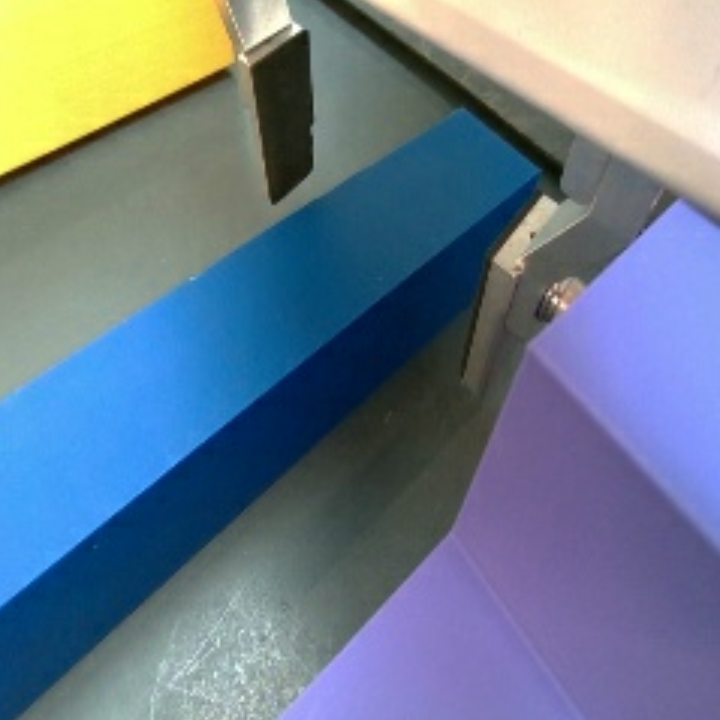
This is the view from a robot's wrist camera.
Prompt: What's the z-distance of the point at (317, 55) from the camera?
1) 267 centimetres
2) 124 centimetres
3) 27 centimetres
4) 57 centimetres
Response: 3) 27 centimetres

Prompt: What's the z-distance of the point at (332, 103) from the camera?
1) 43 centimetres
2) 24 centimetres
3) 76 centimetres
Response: 2) 24 centimetres

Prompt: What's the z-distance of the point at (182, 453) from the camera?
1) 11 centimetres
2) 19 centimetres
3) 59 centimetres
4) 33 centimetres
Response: 1) 11 centimetres

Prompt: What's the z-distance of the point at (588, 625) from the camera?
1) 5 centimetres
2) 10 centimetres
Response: 1) 5 centimetres

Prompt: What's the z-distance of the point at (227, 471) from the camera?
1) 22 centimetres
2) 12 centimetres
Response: 2) 12 centimetres

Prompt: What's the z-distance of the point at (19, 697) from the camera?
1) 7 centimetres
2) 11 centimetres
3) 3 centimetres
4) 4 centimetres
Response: 2) 11 centimetres

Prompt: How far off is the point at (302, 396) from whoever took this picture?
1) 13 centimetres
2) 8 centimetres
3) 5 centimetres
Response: 1) 13 centimetres

